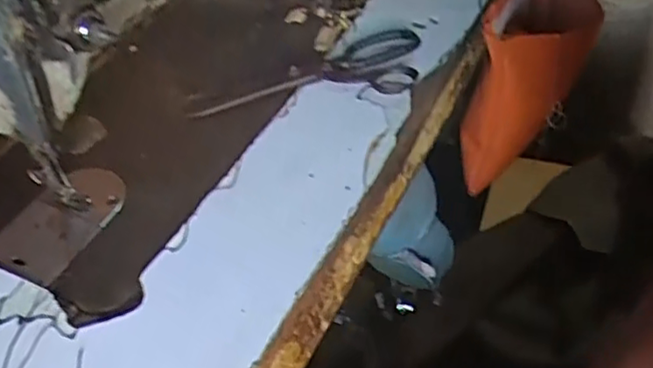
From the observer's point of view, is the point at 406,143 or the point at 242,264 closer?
the point at 242,264

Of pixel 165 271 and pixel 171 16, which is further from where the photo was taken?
pixel 171 16

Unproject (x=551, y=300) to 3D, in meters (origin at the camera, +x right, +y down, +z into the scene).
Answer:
(0.284, 0.147, 0.835)

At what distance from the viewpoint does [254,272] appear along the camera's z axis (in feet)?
1.30

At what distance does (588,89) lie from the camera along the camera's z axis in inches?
40.04

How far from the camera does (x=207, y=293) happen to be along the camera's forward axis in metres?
0.39

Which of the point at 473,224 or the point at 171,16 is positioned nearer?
the point at 171,16

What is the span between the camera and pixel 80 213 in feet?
1.48

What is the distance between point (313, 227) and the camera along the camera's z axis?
0.42 m

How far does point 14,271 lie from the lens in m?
0.42

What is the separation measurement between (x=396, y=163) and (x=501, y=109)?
27.3cm

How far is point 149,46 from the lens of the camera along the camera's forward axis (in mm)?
606

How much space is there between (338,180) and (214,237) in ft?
0.30

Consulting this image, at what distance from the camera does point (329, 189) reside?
1.440 ft

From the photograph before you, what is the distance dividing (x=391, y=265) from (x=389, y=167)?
0.675ft

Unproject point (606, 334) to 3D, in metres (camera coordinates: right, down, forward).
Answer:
(0.338, 0.181, 0.799)

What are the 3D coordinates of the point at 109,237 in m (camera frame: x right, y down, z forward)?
(-0.146, 0.036, 0.447)

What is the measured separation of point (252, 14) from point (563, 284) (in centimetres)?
50.8

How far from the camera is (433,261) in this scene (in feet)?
2.06

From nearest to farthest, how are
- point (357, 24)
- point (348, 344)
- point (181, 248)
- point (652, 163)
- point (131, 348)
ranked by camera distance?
point (131, 348), point (181, 248), point (357, 24), point (652, 163), point (348, 344)

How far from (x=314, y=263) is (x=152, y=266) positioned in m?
0.10

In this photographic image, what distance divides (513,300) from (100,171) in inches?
23.24

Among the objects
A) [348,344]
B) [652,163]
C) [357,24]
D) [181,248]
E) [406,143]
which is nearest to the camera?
[181,248]
